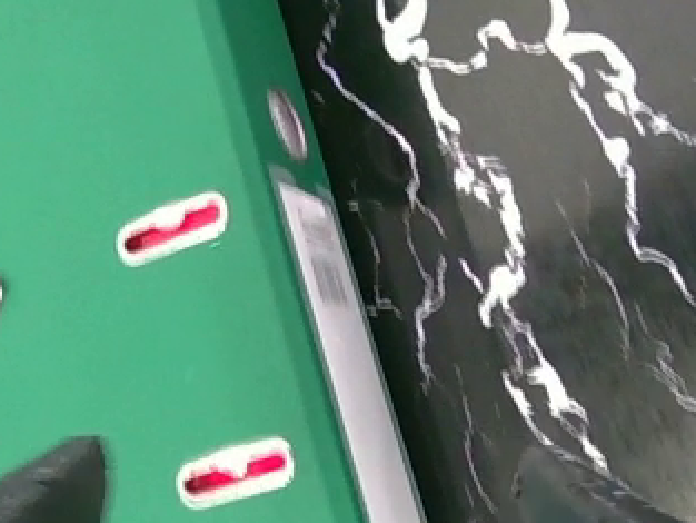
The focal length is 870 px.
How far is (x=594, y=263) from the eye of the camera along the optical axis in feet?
0.936

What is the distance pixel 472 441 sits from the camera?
30.8 cm

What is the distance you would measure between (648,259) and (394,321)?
0.311ft

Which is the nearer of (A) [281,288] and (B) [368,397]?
(A) [281,288]

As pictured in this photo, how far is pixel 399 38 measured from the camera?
0.327 meters

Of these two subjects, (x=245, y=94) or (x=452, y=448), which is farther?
(x=452, y=448)

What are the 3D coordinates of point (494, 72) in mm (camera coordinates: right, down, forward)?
(50, -64, 306)

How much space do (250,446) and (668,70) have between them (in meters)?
0.173

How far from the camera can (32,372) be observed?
294mm

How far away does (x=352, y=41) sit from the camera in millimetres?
338

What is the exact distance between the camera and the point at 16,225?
0.301m

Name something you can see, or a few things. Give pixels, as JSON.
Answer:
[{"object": "green ring binder", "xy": [56, 361]}]

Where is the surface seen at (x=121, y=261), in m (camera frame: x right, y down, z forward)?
(-0.074, 0.000, 0.284)

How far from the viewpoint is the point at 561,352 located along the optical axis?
29.1 cm

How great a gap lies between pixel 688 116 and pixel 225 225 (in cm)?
14.5

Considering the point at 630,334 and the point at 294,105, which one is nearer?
the point at 630,334

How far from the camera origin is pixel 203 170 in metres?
0.276

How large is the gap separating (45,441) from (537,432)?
168mm
